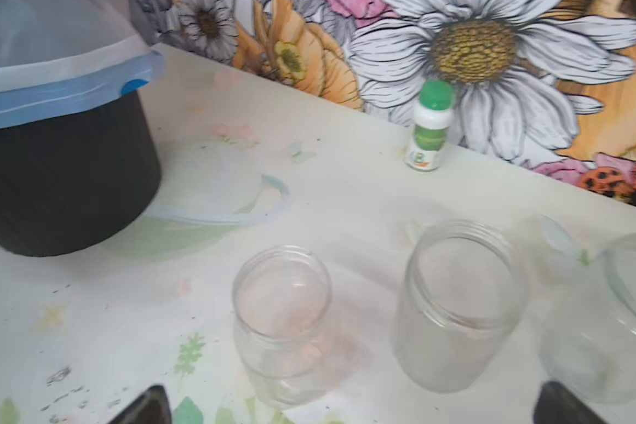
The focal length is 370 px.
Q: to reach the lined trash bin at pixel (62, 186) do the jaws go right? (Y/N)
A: N.
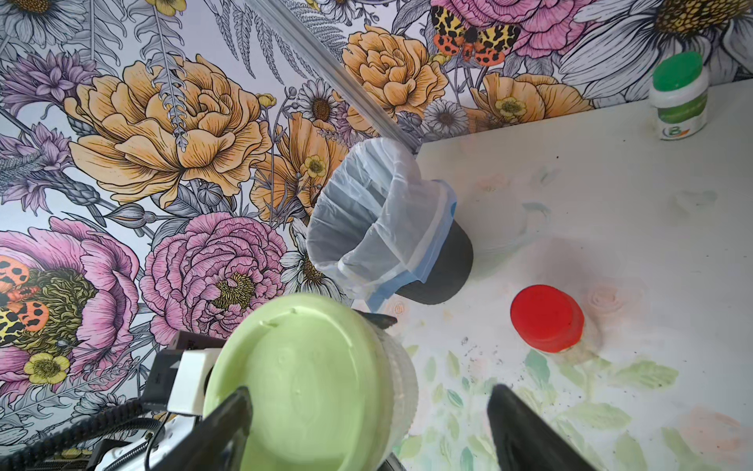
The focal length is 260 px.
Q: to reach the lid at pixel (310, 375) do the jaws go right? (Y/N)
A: N.
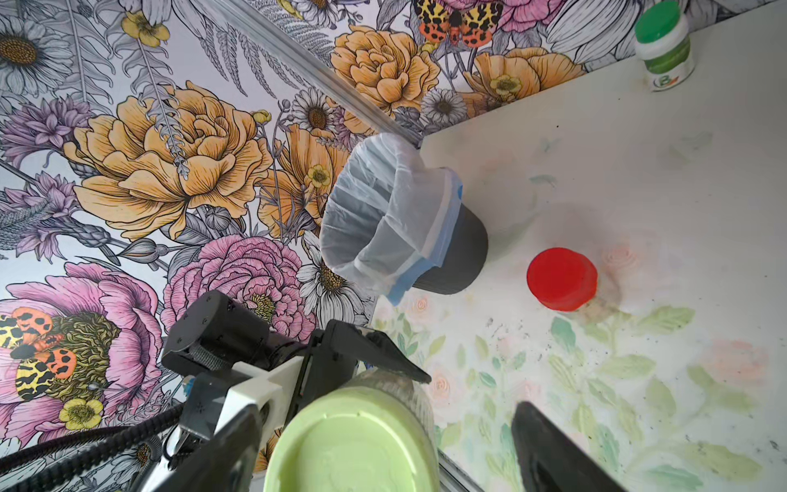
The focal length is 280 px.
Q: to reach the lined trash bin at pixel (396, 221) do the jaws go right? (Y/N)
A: Y.
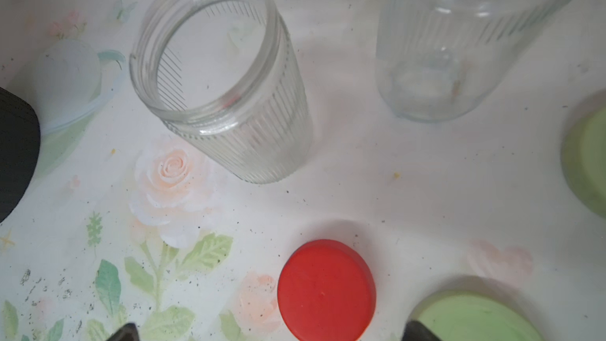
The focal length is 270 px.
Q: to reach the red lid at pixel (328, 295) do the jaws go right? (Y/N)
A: Y.
